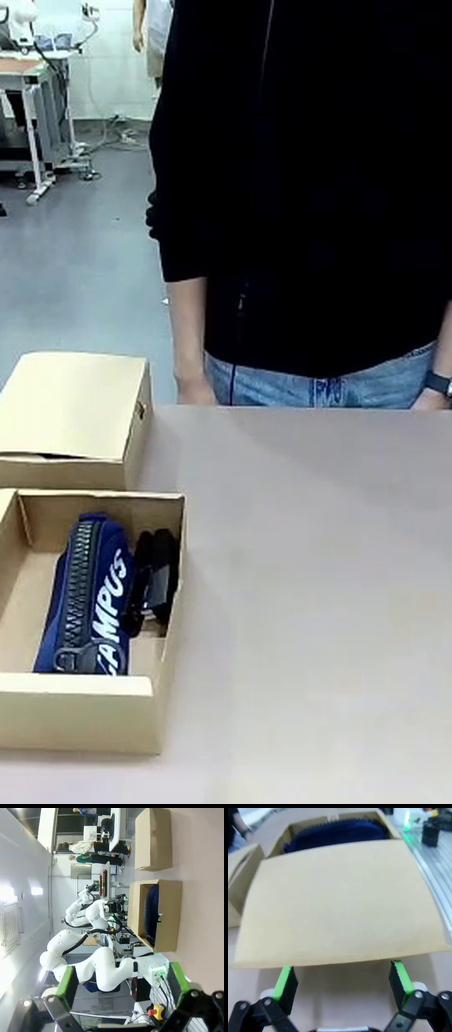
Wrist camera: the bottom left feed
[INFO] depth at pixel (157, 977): 0.87 meters.
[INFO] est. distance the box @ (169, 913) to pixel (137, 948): 2.27 meters.
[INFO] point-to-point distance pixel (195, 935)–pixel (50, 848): 6.12 meters.
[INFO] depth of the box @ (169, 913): 0.53 meters.
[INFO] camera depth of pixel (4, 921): 2.43 meters.
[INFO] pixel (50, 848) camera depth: 5.39 meters.
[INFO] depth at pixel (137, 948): 2.73 meters.
